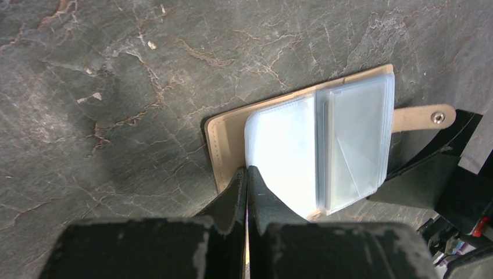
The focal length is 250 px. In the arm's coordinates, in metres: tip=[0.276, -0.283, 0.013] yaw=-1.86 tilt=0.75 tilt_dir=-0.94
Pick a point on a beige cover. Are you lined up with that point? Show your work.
Beige cover: at (225, 125)
Going straight down, the gripper lands at: (242, 168)
Offset right in the image ≈ -0.012 m
Offset up in the image ≈ 0.029 m
Image right, in the arm's axes = (cos(yaw), sin(yaw)) = (cos(-1.86), sin(-1.86)) = (-0.285, -0.958)
Image up, in the arm's axes = (-sin(yaw), cos(yaw)) = (0.958, -0.285)
Move = offset right × image right + offset up × image up = -0.012 × (-0.285, -0.958) + 0.029 × (0.958, -0.285) = (0.031, 0.003) m
Goal = tip + move = (0.276, -0.283) + (0.031, 0.003) = (0.307, -0.280) m
Distance to move = √(0.031² + 0.003²) = 0.031 m
Lined up (within 0.02 m)? 0.031 ≥ 0.02, so no
